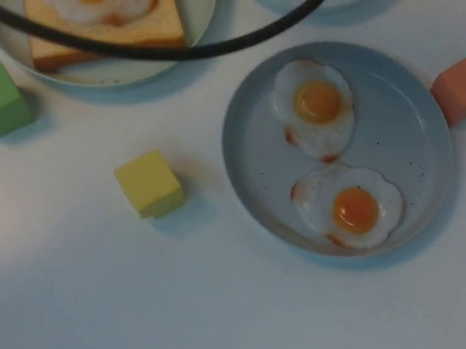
- For someone facing the lens head-on, which arm, right or left, would have to reach across their body to touch the grey plate near <400, 144>?
- Right
- If the robot turns its camera a little to the left, does the toast move toward the middle of the view?
- Yes
